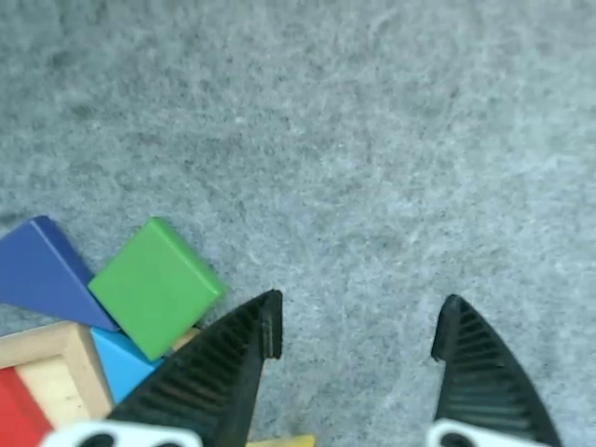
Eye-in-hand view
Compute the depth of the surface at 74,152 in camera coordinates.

14.5 centimetres

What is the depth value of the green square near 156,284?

14.0 centimetres

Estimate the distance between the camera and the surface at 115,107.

14.1 centimetres

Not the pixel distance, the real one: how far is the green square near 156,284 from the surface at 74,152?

5.4 centimetres

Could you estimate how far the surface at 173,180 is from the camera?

14.4 centimetres

